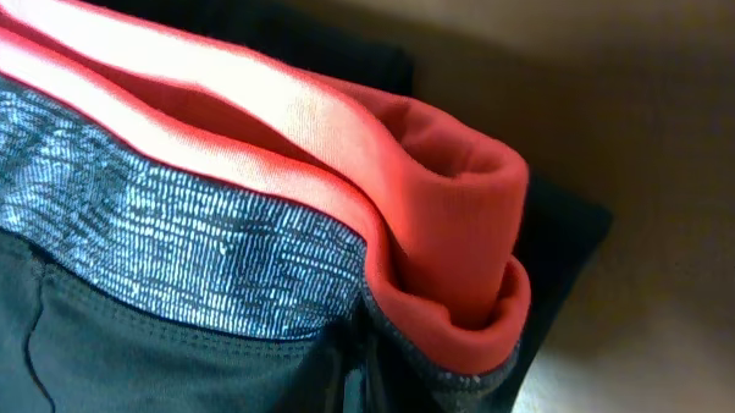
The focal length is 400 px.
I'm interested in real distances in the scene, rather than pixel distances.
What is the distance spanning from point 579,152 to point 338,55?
0.05m

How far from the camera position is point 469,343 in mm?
73

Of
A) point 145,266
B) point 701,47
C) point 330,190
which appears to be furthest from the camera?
point 145,266

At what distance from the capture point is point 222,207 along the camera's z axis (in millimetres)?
101

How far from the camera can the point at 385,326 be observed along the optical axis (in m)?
0.08

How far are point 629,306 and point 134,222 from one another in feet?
0.40

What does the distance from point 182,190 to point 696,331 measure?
0.12 metres

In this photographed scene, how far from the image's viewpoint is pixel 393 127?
80 millimetres

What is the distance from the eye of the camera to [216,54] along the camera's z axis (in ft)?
0.29

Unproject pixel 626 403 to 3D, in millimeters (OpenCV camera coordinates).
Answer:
(54, 41, 83)

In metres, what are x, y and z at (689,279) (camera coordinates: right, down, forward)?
(0.059, 0.013, 0.074)

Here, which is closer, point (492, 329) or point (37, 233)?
point (492, 329)

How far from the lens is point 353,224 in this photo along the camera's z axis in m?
0.09

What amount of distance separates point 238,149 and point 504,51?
0.06 metres

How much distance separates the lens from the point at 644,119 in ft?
0.23

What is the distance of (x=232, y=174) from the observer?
98 mm

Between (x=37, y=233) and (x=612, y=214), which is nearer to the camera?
(x=612, y=214)

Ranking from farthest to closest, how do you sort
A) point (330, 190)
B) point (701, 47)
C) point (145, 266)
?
point (145, 266) → point (330, 190) → point (701, 47)

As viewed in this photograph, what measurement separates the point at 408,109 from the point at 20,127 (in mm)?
123

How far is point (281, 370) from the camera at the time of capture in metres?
0.11

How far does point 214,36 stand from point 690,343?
0.12m

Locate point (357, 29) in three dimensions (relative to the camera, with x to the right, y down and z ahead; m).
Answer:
(-0.002, -0.038, 0.085)

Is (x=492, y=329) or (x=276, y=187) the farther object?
(x=276, y=187)
